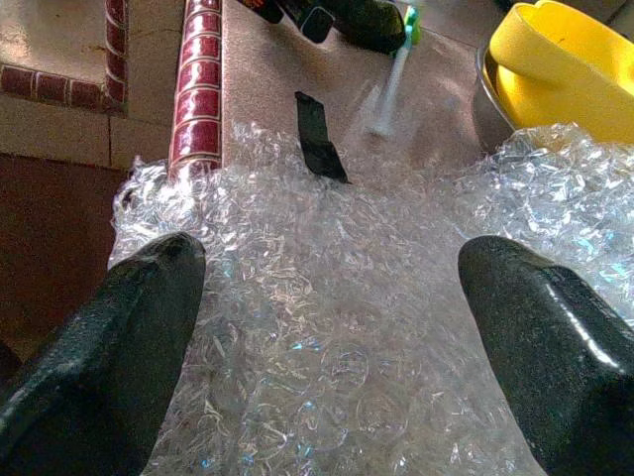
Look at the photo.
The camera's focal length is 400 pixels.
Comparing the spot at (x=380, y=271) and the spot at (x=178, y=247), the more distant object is the spot at (x=380, y=271).
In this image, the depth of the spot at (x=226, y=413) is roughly 82 millimetres.
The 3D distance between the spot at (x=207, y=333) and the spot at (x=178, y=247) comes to 21 millimetres.
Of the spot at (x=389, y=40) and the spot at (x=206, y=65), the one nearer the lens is the spot at (x=206, y=65).
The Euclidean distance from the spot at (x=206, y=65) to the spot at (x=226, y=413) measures 150 millimetres.
